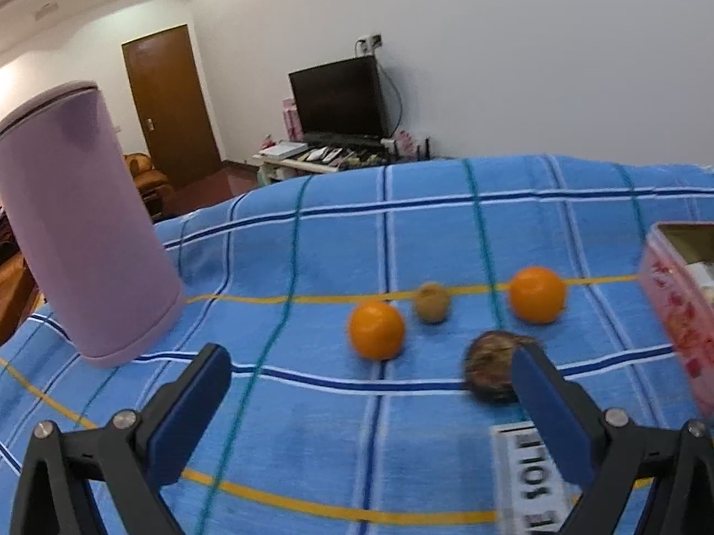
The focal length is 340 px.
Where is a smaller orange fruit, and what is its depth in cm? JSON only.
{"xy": [374, 322], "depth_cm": 19.5}
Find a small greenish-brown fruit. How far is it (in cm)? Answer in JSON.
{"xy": [433, 297], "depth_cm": 22.1}
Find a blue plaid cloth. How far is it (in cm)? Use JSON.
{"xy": [356, 474], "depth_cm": 13.8}
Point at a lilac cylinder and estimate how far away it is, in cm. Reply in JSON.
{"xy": [102, 268], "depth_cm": 20.4}
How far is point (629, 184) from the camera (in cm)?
24.1
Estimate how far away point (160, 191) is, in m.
2.649
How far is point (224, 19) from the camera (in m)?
2.501
